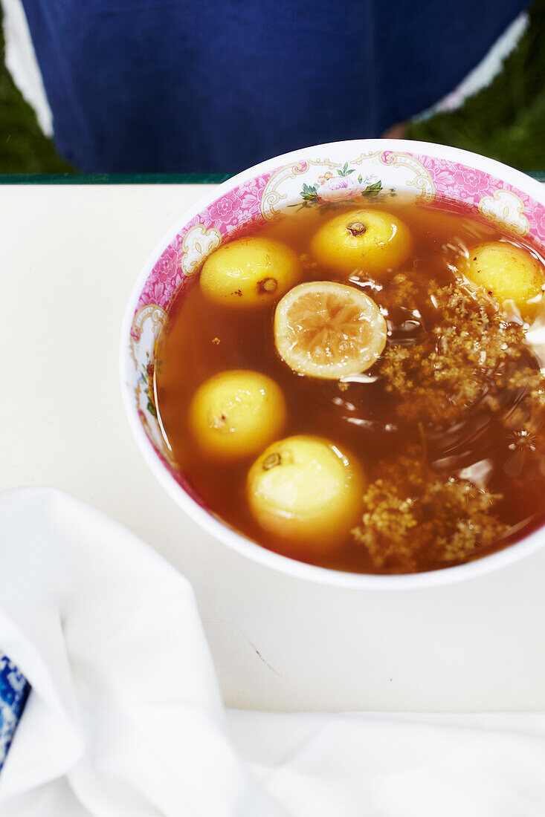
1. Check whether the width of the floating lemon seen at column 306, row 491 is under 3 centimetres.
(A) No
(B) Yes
A
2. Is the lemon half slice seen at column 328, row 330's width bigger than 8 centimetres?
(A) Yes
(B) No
B
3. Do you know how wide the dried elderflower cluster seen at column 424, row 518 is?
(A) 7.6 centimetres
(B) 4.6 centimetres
A
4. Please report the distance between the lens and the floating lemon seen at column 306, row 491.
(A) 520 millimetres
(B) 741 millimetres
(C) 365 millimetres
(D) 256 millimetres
A
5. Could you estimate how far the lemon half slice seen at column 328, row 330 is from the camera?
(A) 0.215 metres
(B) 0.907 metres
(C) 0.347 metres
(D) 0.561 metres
D
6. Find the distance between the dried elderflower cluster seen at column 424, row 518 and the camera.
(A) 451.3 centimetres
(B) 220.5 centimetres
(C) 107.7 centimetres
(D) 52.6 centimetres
D
